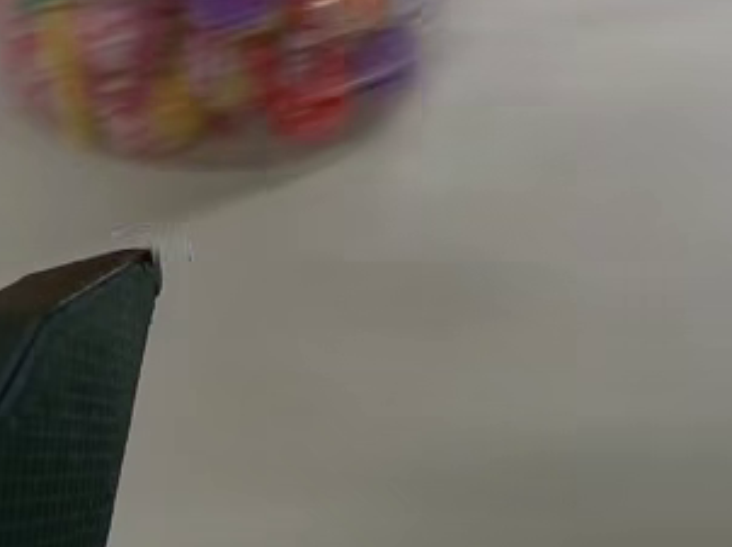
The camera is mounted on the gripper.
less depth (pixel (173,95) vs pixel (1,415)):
Pixel (1,415).
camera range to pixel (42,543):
73 mm.
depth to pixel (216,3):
212 mm.
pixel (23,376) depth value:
70 mm.
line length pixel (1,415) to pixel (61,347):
11 mm.
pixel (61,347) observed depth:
77 mm.
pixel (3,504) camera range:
67 mm.
